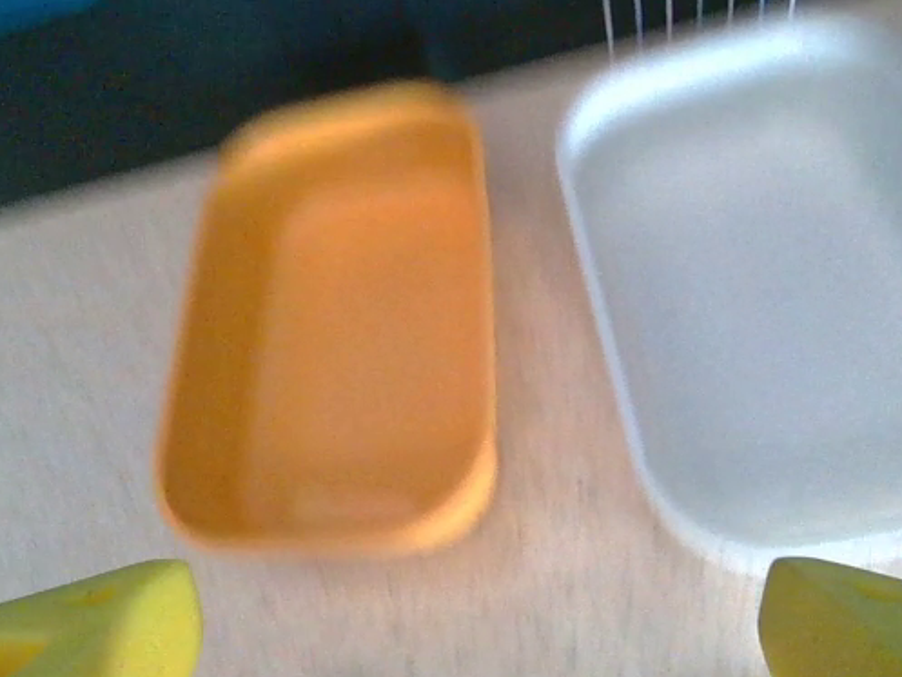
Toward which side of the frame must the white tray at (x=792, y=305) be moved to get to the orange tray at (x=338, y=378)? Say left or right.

Left

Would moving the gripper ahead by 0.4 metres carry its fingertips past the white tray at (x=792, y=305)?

Yes

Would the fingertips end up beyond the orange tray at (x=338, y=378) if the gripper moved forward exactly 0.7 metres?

Yes

